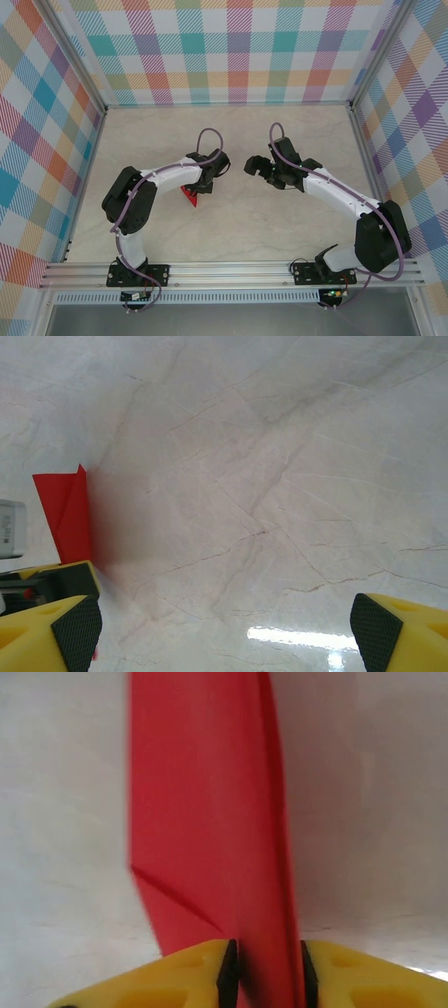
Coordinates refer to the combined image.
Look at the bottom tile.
horizontal and vertical gripper correction for the paper plane @ <207, 792>: left 0.017 meters / up 0.021 meters
fingertip plane to the paper plane @ <207, 792>: 0.046 meters
